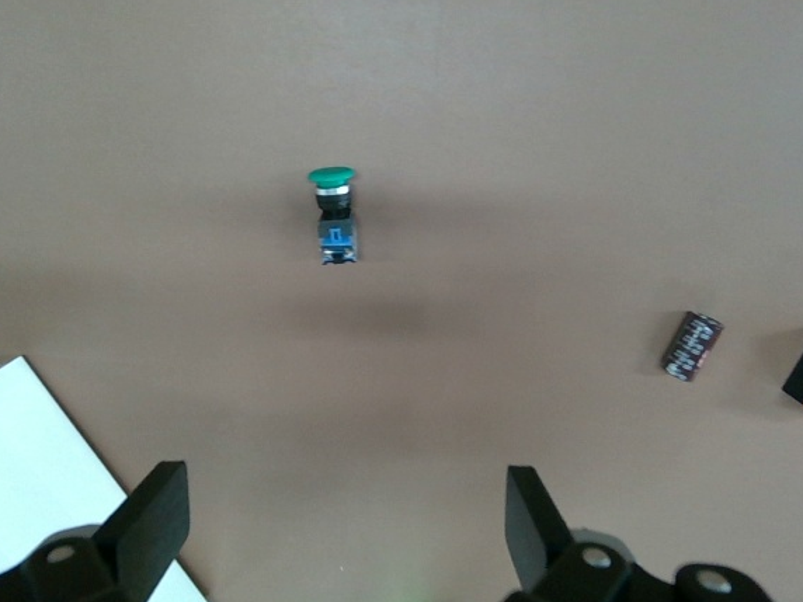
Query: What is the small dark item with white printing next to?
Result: A black object at the right edge
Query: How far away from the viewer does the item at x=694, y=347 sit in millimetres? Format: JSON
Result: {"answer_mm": 501}
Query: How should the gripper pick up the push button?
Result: Grip it gently by the sides of its body, without pressing the round cap.
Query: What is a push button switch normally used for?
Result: It is pressed to switch an electrical circuit or machine on or off.
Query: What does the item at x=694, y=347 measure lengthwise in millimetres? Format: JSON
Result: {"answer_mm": 64}
